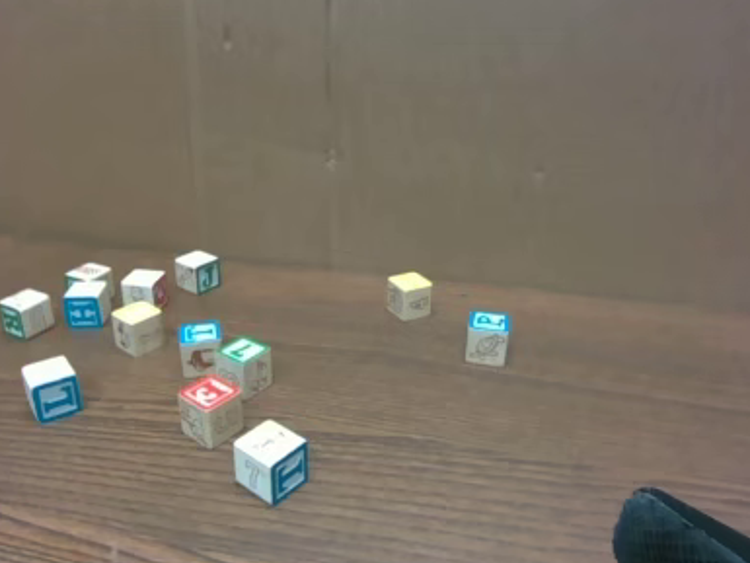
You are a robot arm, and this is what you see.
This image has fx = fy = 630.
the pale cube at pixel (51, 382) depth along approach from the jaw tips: 11.0 in.
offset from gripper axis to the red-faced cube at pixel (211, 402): Left: 2.6 in, down: 6.2 in.
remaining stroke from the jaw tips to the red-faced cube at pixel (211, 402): 10.1 in.
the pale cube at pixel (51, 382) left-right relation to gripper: Left.
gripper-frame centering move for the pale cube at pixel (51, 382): Left: 7.0 in, down: 6.3 in.
